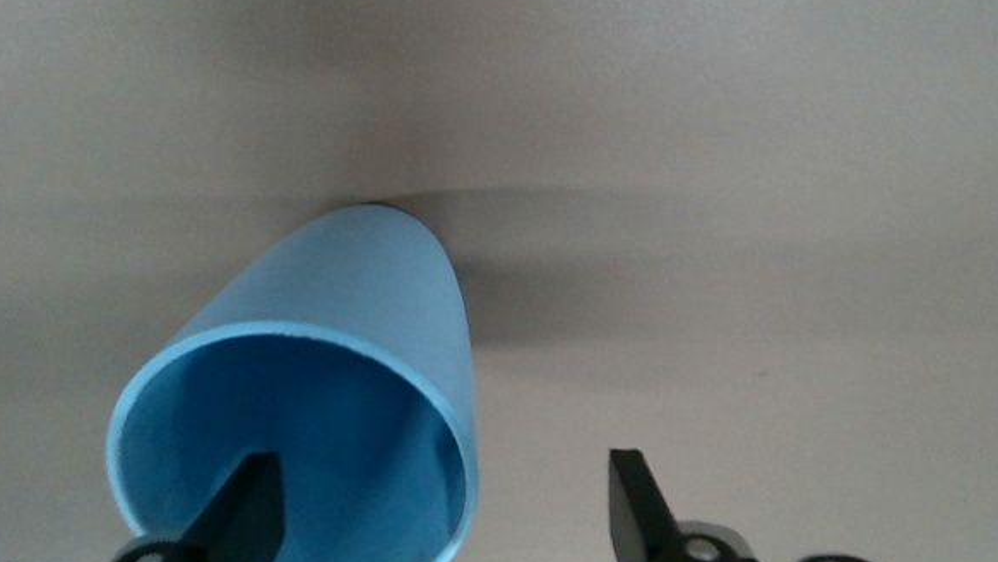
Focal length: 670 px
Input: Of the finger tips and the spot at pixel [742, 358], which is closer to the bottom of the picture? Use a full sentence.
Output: The finger tips are closer to the bottom edge than the spot at pixel [742, 358].
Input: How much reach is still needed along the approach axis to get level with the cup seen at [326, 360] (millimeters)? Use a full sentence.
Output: Ignoring sideways offset, the cup seen at [326, 360] is ahead of the fingertips along the gripper's pointing direction by 71 mm.
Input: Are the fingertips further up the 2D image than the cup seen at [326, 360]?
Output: No.
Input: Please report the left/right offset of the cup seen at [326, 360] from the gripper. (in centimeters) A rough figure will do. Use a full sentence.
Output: Seen from the wrist camera, the cup seen at [326, 360] is offset from the fingertips by 5 cm left.
